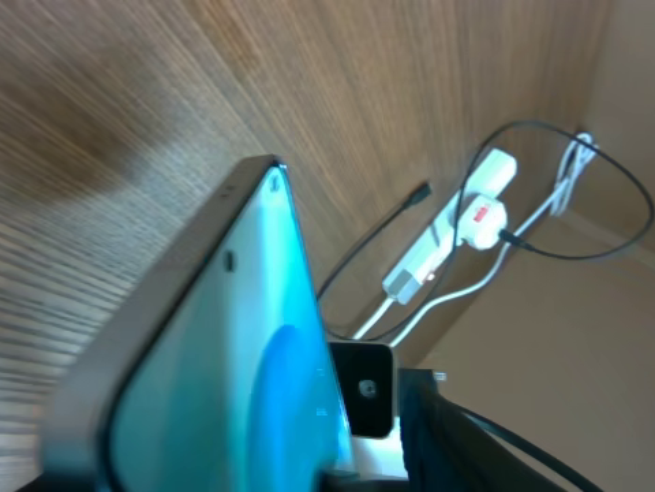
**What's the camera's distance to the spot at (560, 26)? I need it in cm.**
44.9 cm

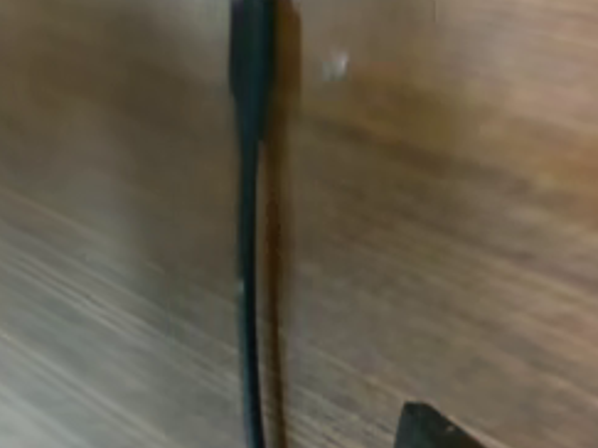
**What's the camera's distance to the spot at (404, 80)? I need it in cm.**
17.0 cm

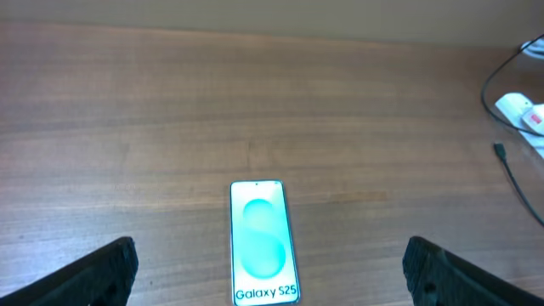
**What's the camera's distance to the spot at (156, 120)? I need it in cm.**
40.7 cm

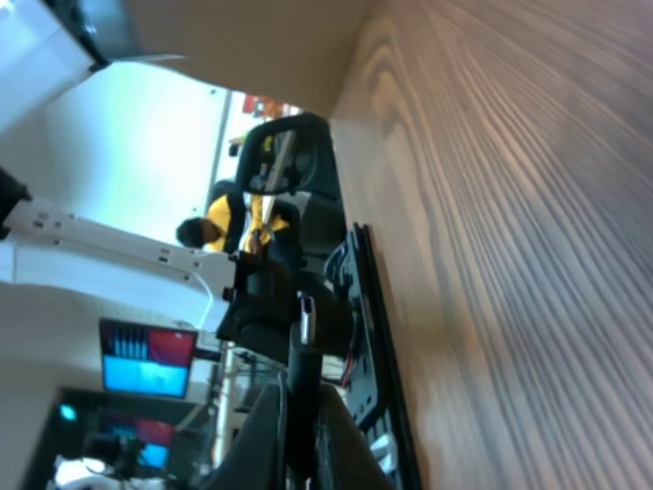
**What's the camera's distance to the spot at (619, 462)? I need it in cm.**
20.2 cm

